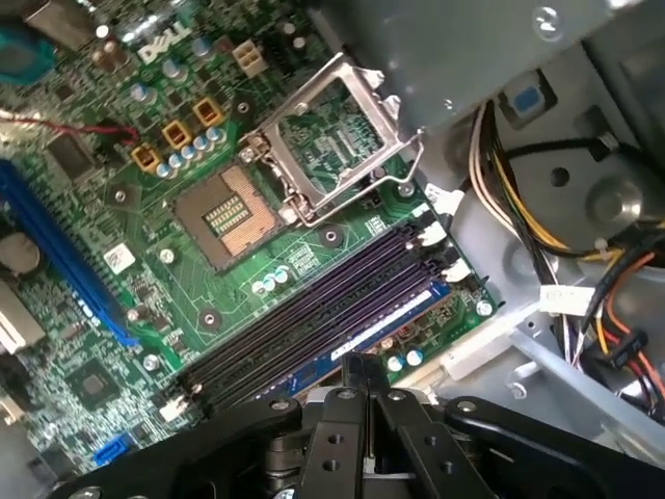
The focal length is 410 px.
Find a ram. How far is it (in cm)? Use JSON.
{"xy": [353, 333], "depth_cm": 20.3}
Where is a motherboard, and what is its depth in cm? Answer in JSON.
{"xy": [188, 292], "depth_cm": 20.8}
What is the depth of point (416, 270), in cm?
20.1
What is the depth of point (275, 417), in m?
0.102
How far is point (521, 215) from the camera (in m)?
0.205
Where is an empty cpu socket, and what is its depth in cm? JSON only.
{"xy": [231, 211], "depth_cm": 20.3}
